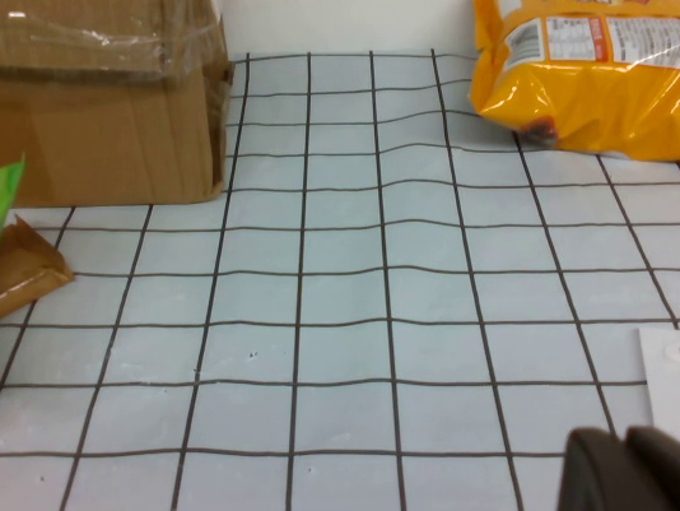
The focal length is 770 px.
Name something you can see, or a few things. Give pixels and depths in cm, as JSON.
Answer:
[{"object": "checked table", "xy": [327, 335], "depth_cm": 39.6}]

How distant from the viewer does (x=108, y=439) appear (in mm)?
346

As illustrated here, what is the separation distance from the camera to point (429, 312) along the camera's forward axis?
1.346 ft

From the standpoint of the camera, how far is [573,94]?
48.4 cm

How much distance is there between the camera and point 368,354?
38.7 cm

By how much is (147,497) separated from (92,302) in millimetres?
128

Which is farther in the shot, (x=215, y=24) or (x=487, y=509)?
(x=215, y=24)

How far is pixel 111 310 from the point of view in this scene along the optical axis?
0.407 m

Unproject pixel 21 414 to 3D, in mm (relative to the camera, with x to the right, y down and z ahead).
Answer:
(-148, 74, 355)

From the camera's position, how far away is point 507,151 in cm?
52.9

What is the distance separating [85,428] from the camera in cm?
35.0

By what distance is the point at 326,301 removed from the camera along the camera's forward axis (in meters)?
0.416

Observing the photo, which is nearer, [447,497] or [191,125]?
[447,497]

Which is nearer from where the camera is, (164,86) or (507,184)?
(164,86)

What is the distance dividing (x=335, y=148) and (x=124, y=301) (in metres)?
0.190

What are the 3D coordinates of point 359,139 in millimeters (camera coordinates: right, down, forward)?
(14, -80, 538)

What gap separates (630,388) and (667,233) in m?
0.130

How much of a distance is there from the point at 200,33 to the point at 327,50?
0.246 m
